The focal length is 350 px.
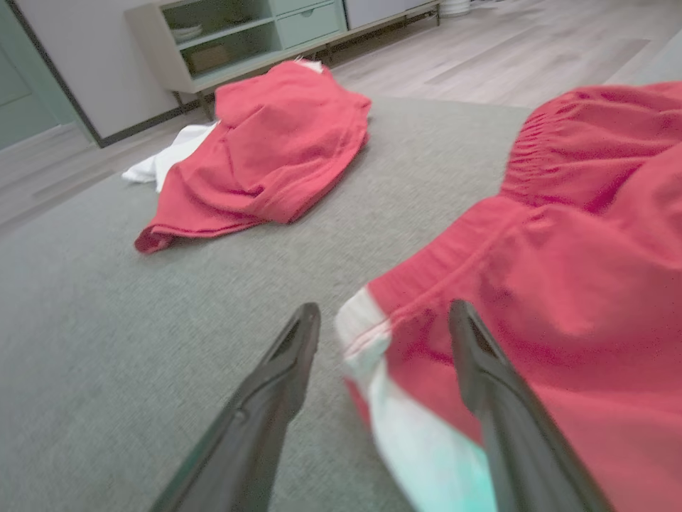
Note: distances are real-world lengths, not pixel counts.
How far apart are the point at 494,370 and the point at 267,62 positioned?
7.128 ft

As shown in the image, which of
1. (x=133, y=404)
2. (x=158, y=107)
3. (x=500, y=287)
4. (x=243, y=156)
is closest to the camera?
(x=500, y=287)

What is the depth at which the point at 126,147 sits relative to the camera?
6.114 feet

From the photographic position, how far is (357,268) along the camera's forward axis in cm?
18.5

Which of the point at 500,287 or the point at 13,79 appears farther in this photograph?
the point at 13,79

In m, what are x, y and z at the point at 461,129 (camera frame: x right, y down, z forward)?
(0.102, -0.107, 0.295)

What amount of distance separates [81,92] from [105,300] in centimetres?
202.8

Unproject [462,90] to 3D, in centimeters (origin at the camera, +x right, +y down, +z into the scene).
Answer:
(51.6, -69.9, 148.8)

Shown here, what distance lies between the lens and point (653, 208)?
0.10 metres

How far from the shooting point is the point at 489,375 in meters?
0.08

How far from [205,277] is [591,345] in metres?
0.20

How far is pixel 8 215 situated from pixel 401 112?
1858 millimetres

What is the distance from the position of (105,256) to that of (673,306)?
330mm

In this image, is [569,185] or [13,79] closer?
[569,185]

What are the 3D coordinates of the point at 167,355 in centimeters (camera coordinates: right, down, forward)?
(-8.7, 5.1, 18.3)

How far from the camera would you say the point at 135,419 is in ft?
0.53

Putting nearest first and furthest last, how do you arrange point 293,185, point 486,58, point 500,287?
point 500,287 < point 293,185 < point 486,58

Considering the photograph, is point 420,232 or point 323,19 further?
point 323,19

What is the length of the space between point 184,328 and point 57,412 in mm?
73

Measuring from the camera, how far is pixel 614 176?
131 millimetres

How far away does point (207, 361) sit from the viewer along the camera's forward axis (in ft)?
0.56

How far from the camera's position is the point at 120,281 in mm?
245

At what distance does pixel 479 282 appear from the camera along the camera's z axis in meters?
0.12
